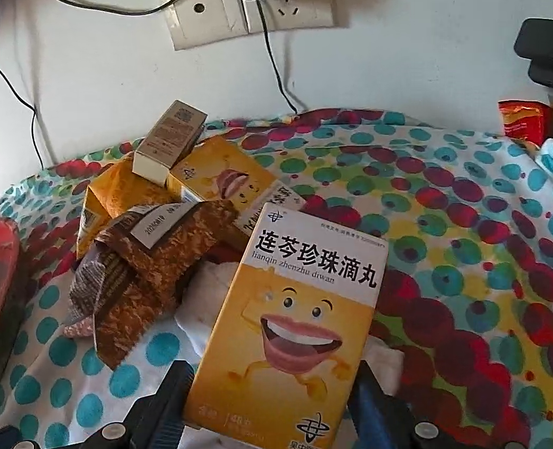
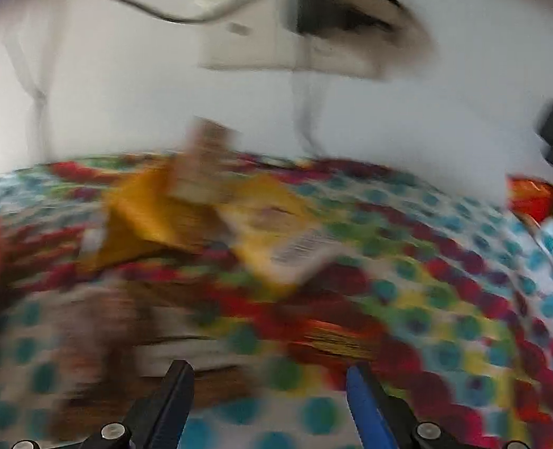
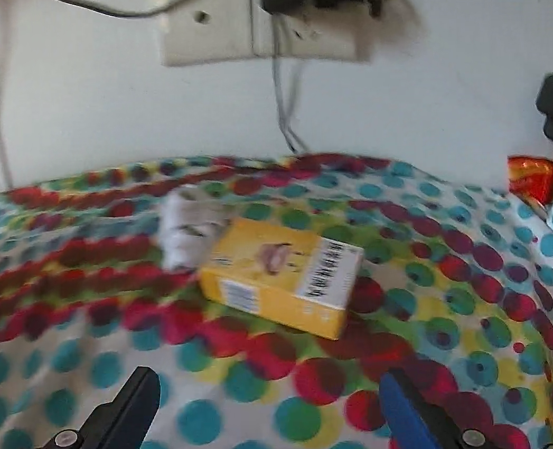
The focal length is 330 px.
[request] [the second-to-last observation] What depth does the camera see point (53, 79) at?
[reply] 33 centimeters
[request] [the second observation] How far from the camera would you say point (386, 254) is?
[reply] 26 centimeters
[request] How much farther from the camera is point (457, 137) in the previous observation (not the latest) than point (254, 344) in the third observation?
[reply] 14 centimeters
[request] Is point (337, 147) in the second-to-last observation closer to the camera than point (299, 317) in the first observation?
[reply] No
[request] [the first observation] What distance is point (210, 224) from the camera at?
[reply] 18 centimeters
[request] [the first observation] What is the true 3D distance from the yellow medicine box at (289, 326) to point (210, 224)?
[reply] 10 centimeters
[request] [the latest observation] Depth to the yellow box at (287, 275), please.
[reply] 18 centimeters
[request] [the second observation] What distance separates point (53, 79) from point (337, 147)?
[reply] 38 centimeters
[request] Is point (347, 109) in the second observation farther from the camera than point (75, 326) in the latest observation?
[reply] Yes
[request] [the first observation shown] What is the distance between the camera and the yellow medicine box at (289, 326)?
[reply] 10 centimeters
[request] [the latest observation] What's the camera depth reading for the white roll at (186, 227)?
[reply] 21 centimeters
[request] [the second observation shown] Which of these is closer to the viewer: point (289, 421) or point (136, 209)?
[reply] Point (289, 421)
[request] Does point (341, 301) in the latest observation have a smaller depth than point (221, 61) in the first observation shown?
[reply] Yes
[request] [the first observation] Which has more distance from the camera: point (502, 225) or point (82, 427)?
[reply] Point (502, 225)
